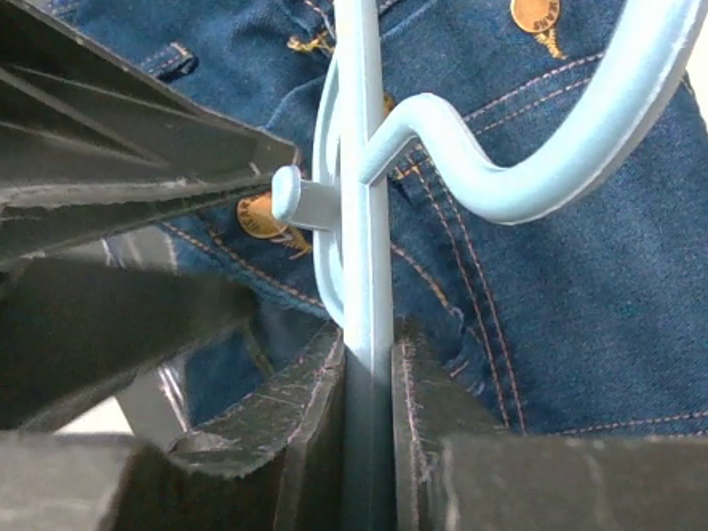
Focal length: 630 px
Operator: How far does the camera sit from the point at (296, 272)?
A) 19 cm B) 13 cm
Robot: A
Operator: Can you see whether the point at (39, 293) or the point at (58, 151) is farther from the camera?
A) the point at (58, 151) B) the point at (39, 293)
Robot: B
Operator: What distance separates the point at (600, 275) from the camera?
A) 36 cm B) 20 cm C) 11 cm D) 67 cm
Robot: B
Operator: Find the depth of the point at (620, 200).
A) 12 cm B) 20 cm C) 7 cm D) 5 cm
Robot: B
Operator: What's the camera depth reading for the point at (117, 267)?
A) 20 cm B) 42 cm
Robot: A
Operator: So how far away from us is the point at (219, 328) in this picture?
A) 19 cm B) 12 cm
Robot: A
